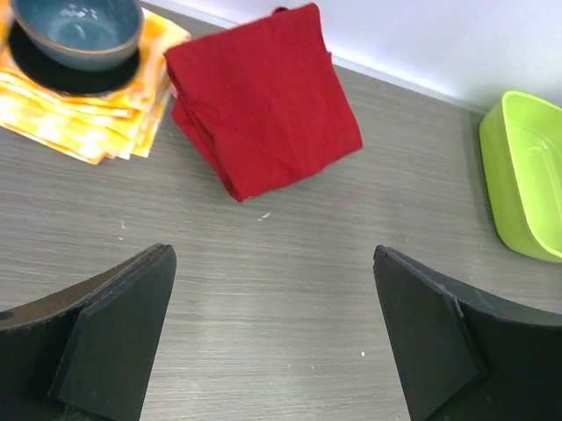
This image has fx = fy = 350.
| TCP to the red fabric seen at x=262, y=109 along tool axis | 29.0 cm |
| the red fabric seen at x=262, y=109 side relative to gripper (left/right) | Left |
